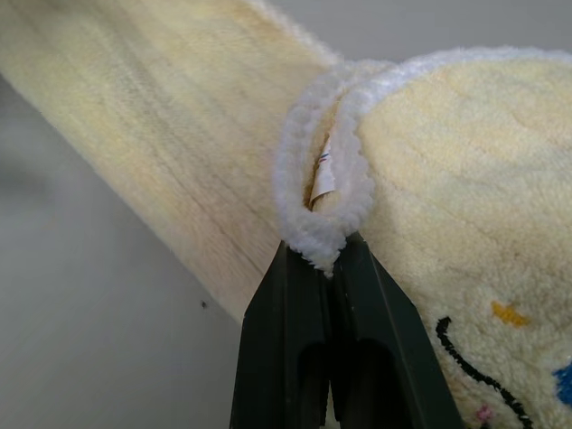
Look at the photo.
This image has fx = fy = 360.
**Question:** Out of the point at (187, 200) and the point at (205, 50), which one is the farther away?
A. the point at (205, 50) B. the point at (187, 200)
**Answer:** A

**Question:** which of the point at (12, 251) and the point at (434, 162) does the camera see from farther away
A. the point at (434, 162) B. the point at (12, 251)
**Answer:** B

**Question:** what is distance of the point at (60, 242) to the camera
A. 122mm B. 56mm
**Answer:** A

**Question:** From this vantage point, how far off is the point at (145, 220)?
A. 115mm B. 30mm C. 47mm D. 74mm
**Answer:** A

